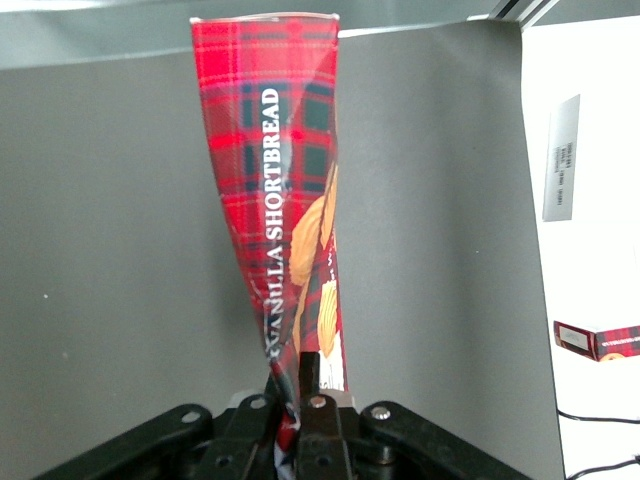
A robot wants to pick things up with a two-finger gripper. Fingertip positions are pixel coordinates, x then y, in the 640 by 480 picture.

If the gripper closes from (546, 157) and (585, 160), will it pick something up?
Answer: Yes

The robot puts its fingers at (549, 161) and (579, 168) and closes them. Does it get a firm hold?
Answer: Yes

